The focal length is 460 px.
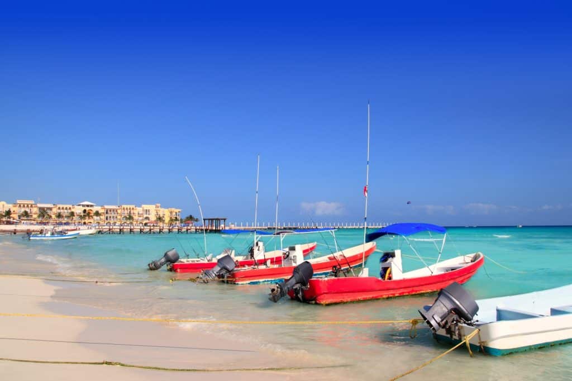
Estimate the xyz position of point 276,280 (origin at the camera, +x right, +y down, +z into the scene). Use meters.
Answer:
(-0.41, 3.77, 19.30)

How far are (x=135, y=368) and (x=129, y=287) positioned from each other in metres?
11.6

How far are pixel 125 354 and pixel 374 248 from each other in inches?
718

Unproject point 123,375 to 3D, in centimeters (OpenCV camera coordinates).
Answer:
(-247, 280, 702)

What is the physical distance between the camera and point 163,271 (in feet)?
82.4

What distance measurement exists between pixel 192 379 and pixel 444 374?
13.6ft

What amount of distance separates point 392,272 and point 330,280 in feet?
8.21

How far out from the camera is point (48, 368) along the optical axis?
7.05 meters

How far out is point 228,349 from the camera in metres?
9.02

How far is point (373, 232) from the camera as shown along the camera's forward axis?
52.9 ft

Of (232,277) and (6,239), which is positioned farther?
(6,239)

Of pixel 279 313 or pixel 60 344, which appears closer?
pixel 60 344

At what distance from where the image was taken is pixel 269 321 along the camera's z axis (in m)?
12.0

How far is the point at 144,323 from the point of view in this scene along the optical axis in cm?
1118

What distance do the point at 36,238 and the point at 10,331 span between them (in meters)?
57.5

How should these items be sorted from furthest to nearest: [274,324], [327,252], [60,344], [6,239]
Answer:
1. [6,239]
2. [327,252]
3. [274,324]
4. [60,344]

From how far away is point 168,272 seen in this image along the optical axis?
2441cm

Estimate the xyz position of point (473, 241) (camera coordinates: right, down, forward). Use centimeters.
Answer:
(2535, 691, 6247)

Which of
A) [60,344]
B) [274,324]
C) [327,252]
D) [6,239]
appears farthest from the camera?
[6,239]

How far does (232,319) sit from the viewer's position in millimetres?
12289

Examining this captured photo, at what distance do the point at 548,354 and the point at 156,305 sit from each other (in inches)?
412

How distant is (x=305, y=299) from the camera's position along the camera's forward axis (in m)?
14.4

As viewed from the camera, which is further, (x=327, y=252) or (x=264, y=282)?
(x=327, y=252)
